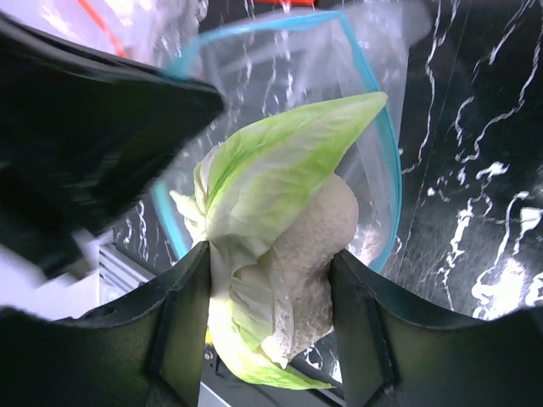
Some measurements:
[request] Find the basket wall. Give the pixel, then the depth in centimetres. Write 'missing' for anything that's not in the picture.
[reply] missing
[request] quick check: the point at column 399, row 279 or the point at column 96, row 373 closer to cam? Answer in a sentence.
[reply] That's the point at column 96, row 373.
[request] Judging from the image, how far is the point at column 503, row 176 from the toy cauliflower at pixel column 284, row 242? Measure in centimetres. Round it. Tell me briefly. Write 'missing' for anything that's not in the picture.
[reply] About 25 cm, straight-line.
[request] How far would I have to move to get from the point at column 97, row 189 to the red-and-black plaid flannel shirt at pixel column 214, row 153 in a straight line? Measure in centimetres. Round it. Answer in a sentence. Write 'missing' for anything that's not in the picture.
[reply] missing
